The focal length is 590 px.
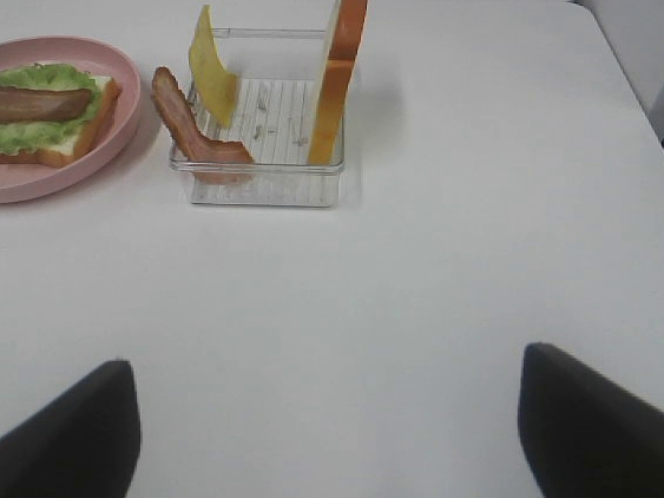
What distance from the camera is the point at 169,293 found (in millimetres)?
421

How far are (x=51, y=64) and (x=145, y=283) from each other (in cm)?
26.0

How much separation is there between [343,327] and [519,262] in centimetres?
14.3

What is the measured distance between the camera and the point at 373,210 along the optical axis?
1.553 ft

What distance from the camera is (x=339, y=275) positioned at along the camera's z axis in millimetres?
433

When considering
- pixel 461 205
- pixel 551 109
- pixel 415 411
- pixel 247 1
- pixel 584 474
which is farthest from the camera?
pixel 247 1

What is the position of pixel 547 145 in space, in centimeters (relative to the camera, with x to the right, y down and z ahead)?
(19.0, -9.1, 52.5)

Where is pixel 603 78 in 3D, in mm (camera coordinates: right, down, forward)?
(265, -167, 586)

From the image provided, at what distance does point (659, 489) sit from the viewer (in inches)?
3.04

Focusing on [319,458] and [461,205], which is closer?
[319,458]

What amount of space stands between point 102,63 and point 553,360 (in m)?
0.563

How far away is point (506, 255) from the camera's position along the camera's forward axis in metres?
0.447

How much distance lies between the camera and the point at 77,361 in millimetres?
387

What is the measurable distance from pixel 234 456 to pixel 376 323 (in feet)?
0.416

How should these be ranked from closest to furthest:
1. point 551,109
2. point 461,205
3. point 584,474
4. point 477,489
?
1. point 584,474
2. point 477,489
3. point 461,205
4. point 551,109

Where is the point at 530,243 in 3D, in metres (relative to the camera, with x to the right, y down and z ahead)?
(0.151, -0.004, 0.454)

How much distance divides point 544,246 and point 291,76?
292mm

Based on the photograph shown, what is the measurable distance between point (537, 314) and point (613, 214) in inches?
4.90

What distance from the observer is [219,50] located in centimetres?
56.2

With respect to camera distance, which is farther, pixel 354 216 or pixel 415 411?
pixel 354 216

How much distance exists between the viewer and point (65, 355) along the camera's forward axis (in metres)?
0.389

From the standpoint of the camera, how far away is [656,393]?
379mm

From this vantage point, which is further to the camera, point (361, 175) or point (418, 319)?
point (361, 175)
